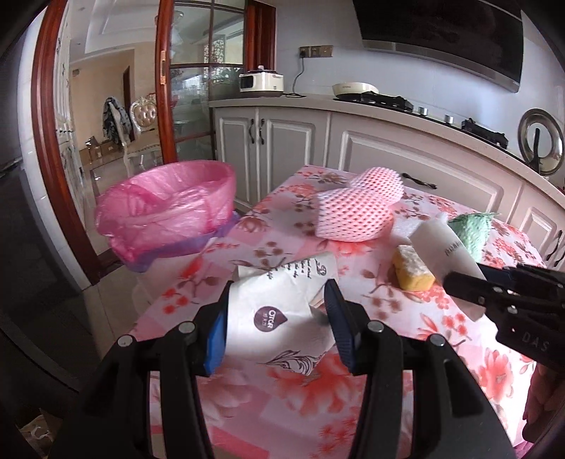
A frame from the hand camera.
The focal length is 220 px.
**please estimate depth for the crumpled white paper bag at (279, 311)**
Roughly 3.8 inches

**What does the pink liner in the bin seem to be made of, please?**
It seems to be made of thin, translucent plastic.

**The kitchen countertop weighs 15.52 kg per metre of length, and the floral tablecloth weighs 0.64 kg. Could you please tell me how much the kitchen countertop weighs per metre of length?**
The kitchen countertop weighs 15.52 kg per metre of length.

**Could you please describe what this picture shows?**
Black robot grippers reach over a table with a floral cloth and several items on it, in a kitchen with pale cabinets and a pink-lined bin beside the table.

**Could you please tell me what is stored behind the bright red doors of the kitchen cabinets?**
The cabinet doors are pale, not red, and closed.

